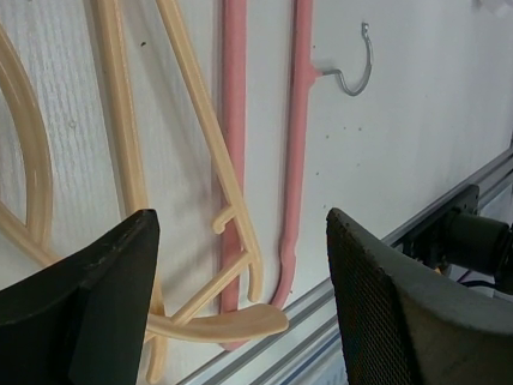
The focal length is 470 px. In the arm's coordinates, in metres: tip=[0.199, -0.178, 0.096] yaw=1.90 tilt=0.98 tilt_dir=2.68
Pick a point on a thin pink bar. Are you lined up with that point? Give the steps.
Thin pink bar: at (305, 73)
Going straight down, the gripper lands at: (99, 173)
Offset right in the picture ≈ 0.141 m
Offset up in the picture ≈ 0.038 m
Picture right, in the arm's axes = (cos(yaw), sin(yaw)) = (cos(1.90), sin(1.90)) = (-0.323, 0.946)
Picture up, in the arm's axes = (-sin(yaw), cos(yaw)) = (-0.946, -0.323)
Move = offset right · picture right + offset up · picture up = 0.141 · (-0.323, 0.946) + 0.038 · (-0.946, -0.323) = (-0.081, 0.121) m
New position = tip + move = (0.199, -0.178) + (-0.081, 0.121) = (0.118, -0.057) m
Length of the move = √((-0.081)² + 0.121²) = 0.146 m
Lined up (within 0.02 m)? 0.146 ≥ 0.02, so no
